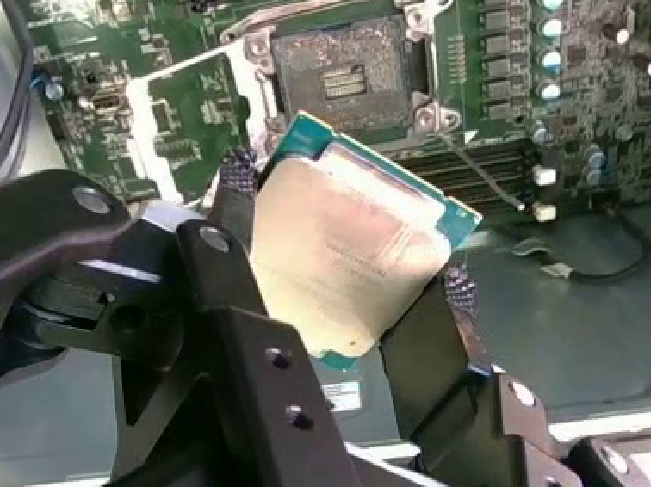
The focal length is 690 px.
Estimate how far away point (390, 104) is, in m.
0.318
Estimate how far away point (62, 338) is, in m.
0.102
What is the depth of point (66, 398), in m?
0.309
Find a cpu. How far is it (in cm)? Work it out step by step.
Pixel: (347, 253)
Edges: (256, 200), (417, 297)
Span in the image = √((417 - 256)² + (297 - 200)²) = 188 px
Physical span ≈ 4.0 cm
Distance from the camera = focal length · physical span / span in the image = 690 · 4.0 / 188 = 14.7 cm
